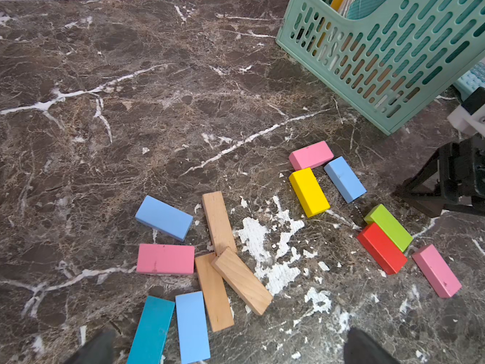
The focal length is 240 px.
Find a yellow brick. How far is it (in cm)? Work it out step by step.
Location: (304, 182)
Edges: (298, 170), (319, 213)
Span in pixels = sqrt((319 - 298)^2 + (213 - 170)^2) = 48 px
Actual span ≈ 6.1 cm
Depth = focal length * actual span / span in pixels = 240 * 6.1 / 48 = 30.5 cm
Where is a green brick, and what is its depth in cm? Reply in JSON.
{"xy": [379, 215], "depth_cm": 33.4}
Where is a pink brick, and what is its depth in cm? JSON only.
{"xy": [444, 282], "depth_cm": 31.9}
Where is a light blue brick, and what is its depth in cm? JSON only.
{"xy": [338, 168], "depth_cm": 34.9}
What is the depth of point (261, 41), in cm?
44.2
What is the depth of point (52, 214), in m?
0.275
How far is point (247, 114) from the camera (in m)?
0.376
